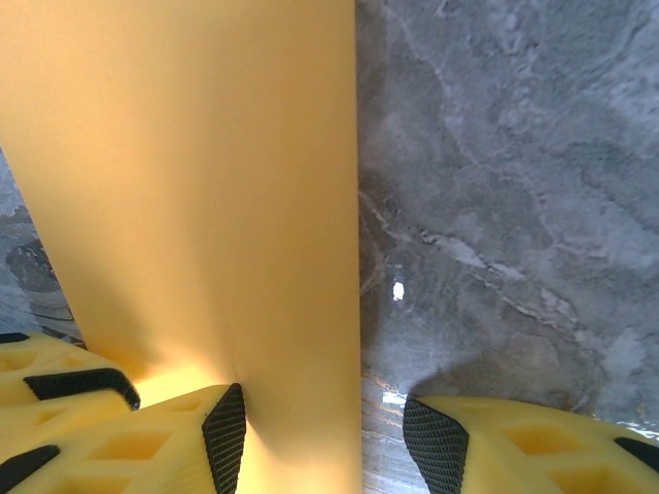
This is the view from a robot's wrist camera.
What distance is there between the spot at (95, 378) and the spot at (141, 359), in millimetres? 12
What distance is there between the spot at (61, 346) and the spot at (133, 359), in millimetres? 22
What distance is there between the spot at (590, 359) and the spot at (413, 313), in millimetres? 31
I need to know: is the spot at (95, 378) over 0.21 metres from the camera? no
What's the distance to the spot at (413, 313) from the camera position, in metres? 0.076
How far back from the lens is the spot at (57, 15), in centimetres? 7.0
